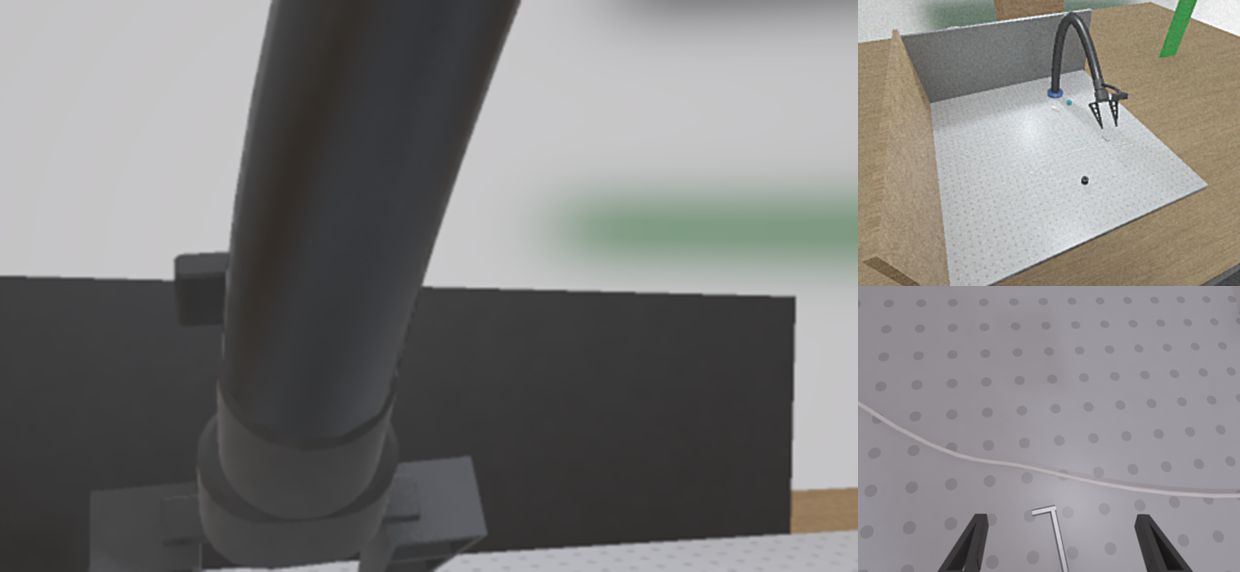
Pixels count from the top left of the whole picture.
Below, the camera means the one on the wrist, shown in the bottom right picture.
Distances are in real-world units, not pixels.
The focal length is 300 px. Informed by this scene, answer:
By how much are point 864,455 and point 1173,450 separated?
21.6 cm

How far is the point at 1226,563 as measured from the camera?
198mm

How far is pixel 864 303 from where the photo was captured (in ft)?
0.80

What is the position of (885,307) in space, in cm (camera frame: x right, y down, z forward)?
(-13.2, -9.8, 24.3)

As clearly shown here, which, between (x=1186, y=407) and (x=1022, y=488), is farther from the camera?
(x=1186, y=407)

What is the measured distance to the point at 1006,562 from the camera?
18.7cm

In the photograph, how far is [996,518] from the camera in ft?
0.64

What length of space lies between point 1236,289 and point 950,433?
0.949 feet

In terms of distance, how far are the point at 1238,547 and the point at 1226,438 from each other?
0.08 metres

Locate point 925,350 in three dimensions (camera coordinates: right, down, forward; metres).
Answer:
(-0.095, -0.061, 0.233)

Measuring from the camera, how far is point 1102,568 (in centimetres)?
19.1

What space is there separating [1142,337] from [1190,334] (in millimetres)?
43

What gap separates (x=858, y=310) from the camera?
240 millimetres

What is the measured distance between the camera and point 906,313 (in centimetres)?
24.2

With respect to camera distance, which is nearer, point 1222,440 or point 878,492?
point 878,492

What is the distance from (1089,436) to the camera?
0.22m

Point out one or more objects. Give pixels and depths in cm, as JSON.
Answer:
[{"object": "hex key", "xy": [1056, 533], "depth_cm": 19.2}]

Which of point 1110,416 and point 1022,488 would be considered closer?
point 1022,488
